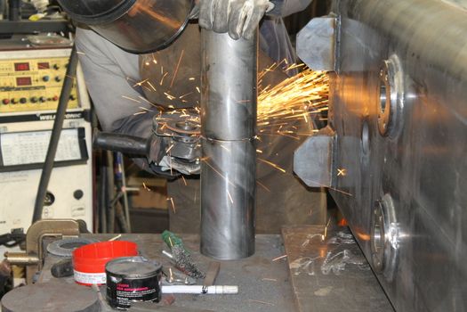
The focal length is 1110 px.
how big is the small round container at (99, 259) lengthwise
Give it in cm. 11
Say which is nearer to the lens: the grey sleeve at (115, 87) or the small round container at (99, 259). small round container
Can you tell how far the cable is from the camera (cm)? 276
